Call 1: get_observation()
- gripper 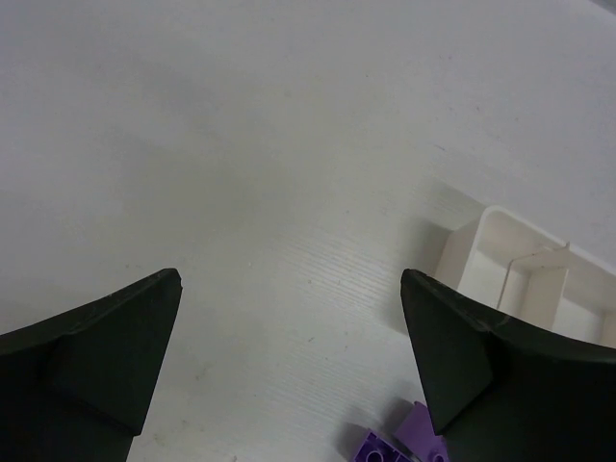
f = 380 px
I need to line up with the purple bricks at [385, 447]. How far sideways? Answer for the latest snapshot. 60 mm right
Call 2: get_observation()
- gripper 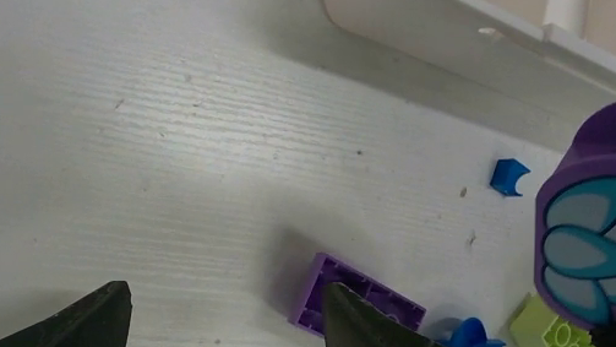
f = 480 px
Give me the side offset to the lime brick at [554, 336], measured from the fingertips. 174 mm right
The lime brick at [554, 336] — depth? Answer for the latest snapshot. 263 mm
